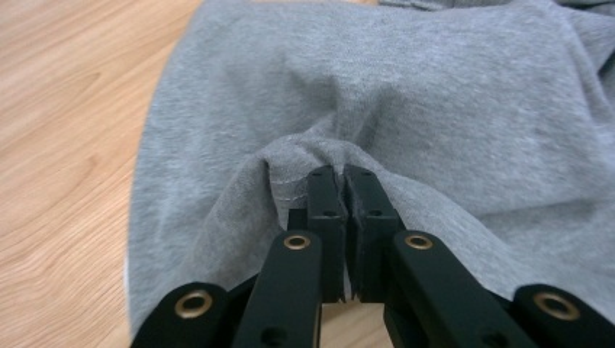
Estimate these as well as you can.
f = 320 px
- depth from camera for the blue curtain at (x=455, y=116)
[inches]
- no blue curtain in this image
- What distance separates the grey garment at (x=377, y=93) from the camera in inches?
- 5.3 in
